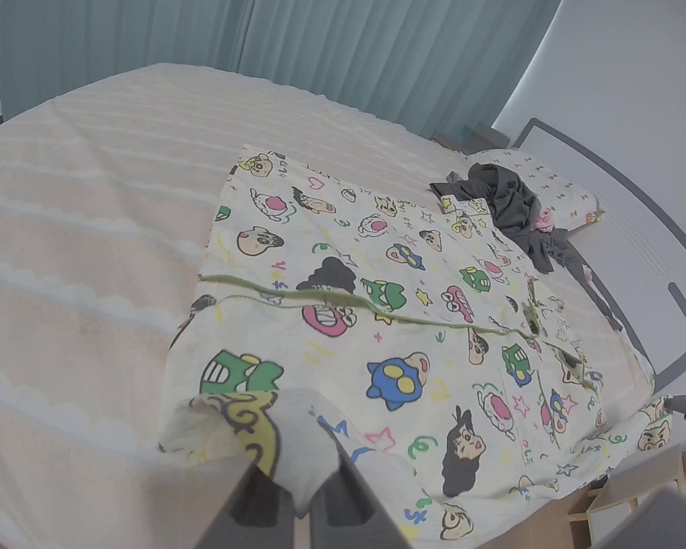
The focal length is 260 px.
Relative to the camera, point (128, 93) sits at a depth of 42.4 cm.
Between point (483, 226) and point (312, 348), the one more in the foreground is point (312, 348).
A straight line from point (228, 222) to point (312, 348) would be 14.3 cm long.
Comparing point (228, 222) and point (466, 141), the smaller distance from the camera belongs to point (228, 222).
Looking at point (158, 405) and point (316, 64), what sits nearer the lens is point (158, 405).
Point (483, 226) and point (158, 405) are 57.6 cm apart.
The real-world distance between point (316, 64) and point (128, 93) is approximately 108.8 cm.
